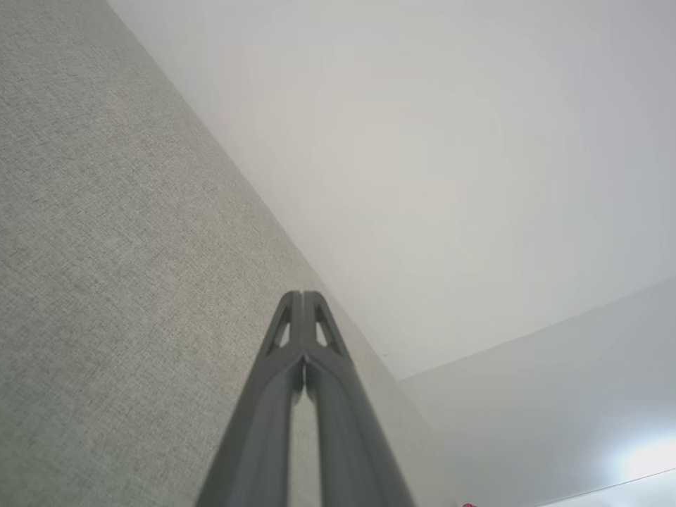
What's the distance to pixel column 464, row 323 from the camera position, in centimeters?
78.7 cm
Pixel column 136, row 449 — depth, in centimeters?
16.3 cm
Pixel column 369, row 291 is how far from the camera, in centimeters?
73.3 cm
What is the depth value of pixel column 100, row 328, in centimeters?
17.1 cm
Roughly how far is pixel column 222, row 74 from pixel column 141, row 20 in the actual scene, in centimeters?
13.4 cm
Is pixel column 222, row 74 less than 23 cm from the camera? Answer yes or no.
no
